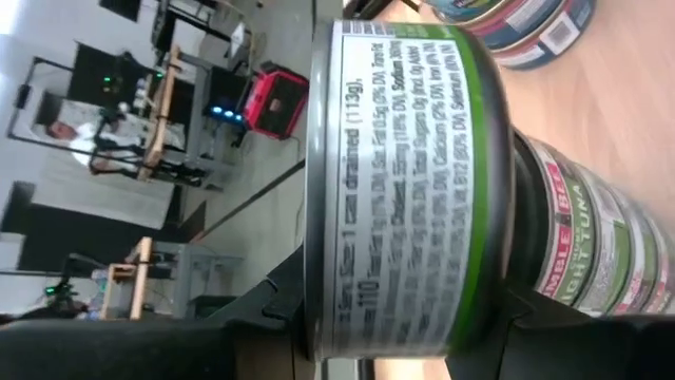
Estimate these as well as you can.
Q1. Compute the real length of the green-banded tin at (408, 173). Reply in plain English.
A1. Physically, the green-banded tin at (408, 173) is about 71mm in length.

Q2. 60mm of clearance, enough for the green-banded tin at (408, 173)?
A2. yes

